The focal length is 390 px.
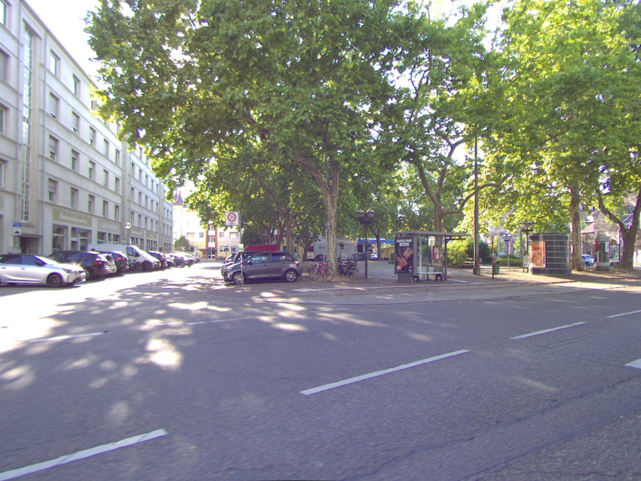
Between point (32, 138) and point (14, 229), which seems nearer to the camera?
point (14, 229)

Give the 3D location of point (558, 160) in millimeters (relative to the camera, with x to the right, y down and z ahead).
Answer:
(17655, -5699, 30483)

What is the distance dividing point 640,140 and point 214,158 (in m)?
32.9

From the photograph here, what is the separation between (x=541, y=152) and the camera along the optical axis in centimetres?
2709

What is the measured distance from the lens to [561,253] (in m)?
27.9

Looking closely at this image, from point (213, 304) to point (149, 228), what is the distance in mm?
55377

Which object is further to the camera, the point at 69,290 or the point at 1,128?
the point at 1,128

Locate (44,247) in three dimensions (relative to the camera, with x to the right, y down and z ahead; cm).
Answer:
(-1954, 48, 2686)

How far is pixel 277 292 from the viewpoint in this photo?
43.4ft

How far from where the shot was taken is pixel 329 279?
1878 cm

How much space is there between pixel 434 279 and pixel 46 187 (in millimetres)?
27159

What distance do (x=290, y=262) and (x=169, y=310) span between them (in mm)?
10304

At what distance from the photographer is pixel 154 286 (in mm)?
15151

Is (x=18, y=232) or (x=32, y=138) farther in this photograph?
(x=32, y=138)

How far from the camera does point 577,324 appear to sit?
801 centimetres

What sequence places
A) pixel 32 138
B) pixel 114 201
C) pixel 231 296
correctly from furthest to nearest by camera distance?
pixel 114 201 > pixel 32 138 > pixel 231 296

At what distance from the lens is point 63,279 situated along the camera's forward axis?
1702 cm

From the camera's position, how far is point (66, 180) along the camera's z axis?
30528 millimetres

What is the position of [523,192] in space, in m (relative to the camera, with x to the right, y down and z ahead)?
(18.49, -4.20, 37.18)

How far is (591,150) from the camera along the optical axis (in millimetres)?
27328

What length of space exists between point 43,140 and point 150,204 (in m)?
35.3

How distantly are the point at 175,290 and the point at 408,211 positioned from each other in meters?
64.5

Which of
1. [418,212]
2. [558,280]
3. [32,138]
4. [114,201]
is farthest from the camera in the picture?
[418,212]
